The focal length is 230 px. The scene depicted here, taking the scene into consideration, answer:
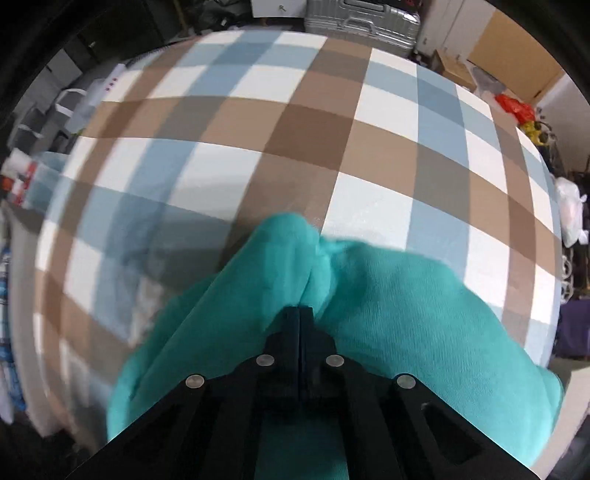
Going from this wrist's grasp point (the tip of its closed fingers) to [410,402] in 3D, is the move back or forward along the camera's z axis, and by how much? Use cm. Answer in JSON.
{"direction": "back", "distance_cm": 7.6}

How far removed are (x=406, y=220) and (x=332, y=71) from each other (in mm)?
197

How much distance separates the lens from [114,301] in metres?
0.150

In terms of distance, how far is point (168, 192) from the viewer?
170 mm

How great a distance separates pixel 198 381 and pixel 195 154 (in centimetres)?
18.5

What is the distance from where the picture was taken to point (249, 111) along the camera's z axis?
18.8 centimetres

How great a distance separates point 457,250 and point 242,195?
181mm

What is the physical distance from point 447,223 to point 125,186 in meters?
0.304

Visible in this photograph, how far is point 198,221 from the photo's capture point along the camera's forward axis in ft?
0.537

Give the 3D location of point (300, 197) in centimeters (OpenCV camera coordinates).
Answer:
(0.0, -4.2, 16.8)

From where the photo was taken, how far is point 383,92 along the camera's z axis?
199 millimetres

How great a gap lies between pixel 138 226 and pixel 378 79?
304mm

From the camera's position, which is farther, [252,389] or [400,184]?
[400,184]

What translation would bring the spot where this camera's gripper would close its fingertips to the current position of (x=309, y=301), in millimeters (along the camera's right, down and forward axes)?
(4, -9, -3)

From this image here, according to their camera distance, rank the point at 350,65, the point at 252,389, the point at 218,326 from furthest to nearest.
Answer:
the point at 350,65
the point at 218,326
the point at 252,389

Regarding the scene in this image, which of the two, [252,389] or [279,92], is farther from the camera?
[279,92]

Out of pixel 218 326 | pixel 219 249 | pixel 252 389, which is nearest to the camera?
pixel 252 389

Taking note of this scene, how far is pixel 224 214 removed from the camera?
0.542ft

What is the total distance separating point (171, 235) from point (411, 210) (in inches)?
7.61

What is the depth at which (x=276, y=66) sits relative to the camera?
8.11 inches

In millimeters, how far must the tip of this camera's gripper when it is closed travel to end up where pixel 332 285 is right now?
25

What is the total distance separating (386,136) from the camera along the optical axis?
0.184 metres

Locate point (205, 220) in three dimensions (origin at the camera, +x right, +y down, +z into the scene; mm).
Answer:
(-73, -25, 164)

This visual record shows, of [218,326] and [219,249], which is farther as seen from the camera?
[219,249]

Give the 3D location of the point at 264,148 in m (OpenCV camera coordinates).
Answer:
(-0.031, -0.089, 0.178)

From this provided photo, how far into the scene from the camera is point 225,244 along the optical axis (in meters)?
0.161

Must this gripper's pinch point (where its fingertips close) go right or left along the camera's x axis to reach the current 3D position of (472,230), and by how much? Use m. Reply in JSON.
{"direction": "right", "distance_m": 0.154}
